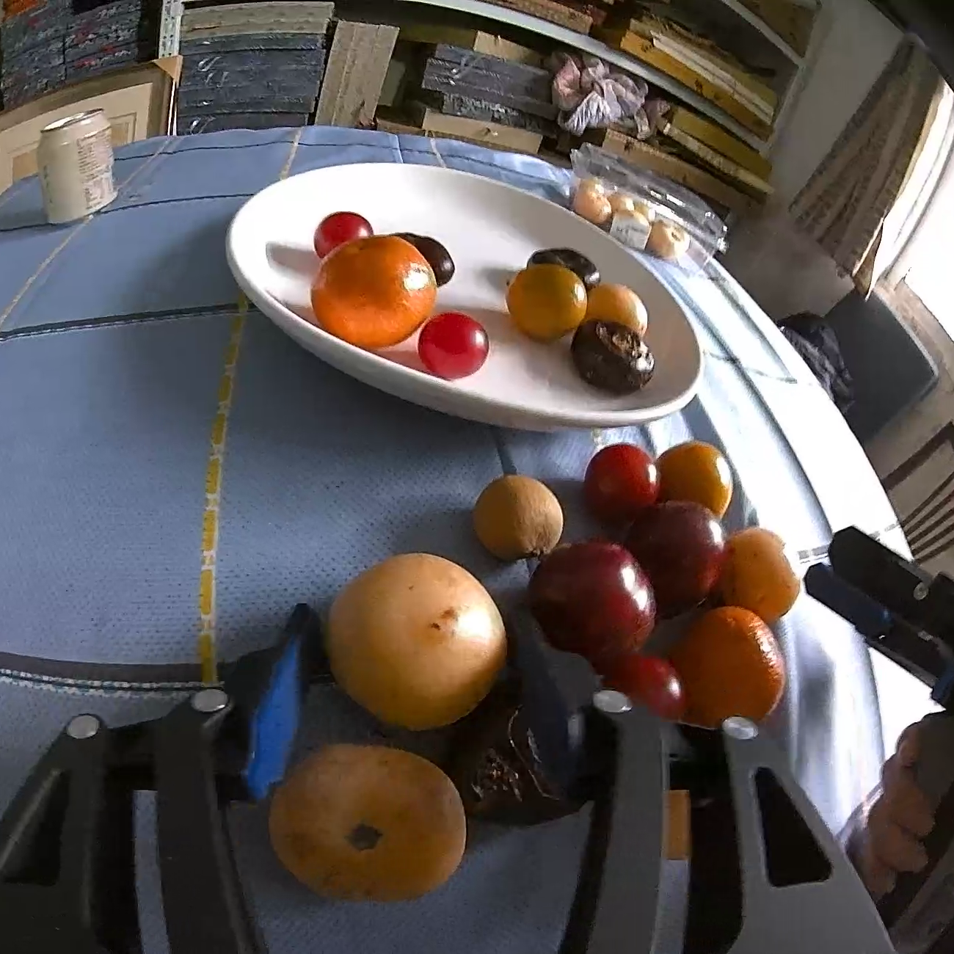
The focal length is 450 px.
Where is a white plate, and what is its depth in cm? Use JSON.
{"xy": [492, 227], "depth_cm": 27.5}
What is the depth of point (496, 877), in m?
0.093
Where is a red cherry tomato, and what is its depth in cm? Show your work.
Position in the image: (455, 346)
Endpoints: (418, 345), (488, 345)
Apparent size = 488 - 418 = 70 px
True size ~ 2.6 cm
Depth = focal length * true size / apparent size = 450 * 2.6 / 70 = 16.7 cm
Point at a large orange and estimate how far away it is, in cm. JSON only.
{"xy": [373, 289], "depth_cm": 14.5}
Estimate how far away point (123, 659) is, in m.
0.105
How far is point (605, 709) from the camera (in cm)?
7.3
